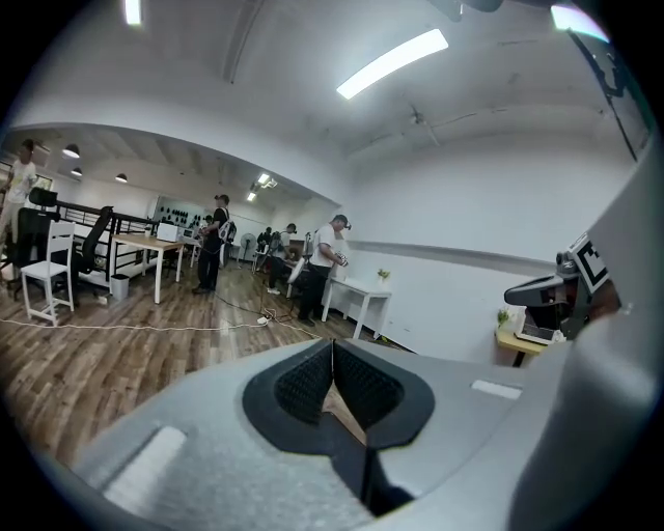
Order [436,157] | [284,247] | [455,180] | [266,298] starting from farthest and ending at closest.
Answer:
[284,247], [266,298], [436,157], [455,180]

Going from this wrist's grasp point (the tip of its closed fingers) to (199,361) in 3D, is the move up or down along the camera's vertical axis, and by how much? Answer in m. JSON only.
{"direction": "down", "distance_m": 0.751}

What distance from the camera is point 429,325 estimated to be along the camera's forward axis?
1.763m

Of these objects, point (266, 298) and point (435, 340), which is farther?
point (266, 298)

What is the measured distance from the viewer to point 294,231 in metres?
3.644

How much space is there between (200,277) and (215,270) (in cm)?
30.4

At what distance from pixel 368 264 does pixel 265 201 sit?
18.184 ft

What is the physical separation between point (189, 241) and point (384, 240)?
4.709m

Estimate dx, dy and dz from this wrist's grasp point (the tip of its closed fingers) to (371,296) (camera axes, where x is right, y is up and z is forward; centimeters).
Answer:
(52.1, -37.9, 186.0)

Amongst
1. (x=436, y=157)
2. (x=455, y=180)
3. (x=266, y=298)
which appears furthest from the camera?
(x=266, y=298)

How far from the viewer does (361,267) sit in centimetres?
283.5

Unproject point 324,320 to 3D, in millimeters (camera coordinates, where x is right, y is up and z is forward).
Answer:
(-119, -991, 2565)

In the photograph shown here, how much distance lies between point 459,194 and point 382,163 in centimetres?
164.6

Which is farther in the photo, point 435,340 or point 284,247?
point 284,247

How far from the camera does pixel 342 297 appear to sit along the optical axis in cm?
309.2

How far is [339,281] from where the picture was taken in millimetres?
2374

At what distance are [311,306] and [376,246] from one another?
1.479 metres

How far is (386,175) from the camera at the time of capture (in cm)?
255.2

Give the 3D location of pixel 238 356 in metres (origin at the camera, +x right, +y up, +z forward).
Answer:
(-0.847, -0.853, 1.179)

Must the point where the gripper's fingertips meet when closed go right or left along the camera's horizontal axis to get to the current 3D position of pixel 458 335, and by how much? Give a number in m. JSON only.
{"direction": "right", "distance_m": 1.496}

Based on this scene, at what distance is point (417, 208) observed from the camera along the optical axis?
6.684ft

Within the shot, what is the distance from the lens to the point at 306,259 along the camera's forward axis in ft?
8.188

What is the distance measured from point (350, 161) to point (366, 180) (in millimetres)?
640

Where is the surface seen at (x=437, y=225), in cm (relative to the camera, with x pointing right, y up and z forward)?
(139.1, 49.1, 179.7)

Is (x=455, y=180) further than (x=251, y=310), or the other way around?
(x=251, y=310)

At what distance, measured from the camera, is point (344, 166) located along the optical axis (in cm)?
298.6

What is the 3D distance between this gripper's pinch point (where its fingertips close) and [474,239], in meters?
2.123
